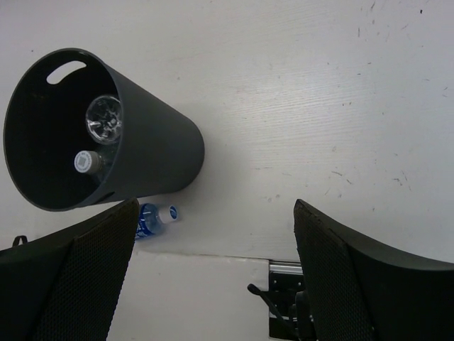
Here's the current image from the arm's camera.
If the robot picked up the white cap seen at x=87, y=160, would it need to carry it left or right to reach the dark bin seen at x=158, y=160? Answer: right
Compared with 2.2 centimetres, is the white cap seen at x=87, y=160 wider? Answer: yes
